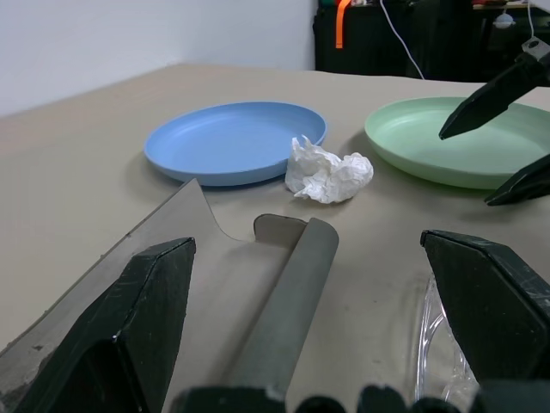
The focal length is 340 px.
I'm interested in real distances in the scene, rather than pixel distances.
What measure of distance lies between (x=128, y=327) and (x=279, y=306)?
0.328 ft

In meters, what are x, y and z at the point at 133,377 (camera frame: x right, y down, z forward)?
(-0.026, 0.031, 0.061)

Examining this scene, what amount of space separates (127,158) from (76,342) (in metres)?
0.35

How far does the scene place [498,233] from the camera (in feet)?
0.73

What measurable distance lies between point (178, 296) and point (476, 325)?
72 millimetres

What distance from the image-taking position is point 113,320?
0.06 metres

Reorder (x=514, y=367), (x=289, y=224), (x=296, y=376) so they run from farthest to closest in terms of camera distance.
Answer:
(x=289, y=224), (x=296, y=376), (x=514, y=367)

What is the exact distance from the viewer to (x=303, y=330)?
0.502 feet

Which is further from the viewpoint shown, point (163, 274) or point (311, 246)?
point (311, 246)

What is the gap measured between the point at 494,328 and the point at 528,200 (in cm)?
23.4

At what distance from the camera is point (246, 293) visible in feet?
0.63

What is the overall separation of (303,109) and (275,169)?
136mm

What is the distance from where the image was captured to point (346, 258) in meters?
0.21

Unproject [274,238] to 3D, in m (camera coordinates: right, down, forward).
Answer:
(0.000, 0.020, 0.222)

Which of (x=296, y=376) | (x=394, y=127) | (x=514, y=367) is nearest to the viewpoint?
(x=514, y=367)

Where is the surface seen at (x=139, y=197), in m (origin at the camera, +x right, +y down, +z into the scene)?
(-0.123, -0.009, 0.307)

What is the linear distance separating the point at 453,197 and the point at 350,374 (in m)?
0.17

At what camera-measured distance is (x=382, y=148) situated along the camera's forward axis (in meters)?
0.30

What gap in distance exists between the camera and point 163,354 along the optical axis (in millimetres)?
73

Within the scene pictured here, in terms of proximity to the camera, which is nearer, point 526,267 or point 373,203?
point 526,267

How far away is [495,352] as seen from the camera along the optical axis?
2.74 inches

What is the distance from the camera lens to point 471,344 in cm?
7.8

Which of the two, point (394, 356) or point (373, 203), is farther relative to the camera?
point (373, 203)
